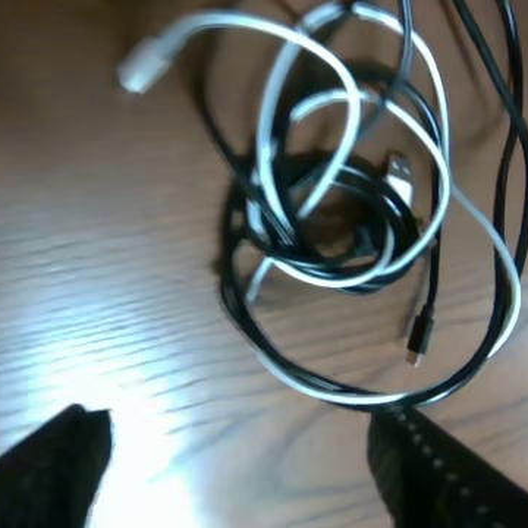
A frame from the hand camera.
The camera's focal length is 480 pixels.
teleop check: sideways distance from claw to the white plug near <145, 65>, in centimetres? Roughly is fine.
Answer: Left 3 cm.
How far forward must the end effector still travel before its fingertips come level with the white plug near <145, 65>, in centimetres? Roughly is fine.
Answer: 11 cm.
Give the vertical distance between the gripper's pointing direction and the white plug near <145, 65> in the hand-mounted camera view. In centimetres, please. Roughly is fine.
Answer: Up 6 cm.
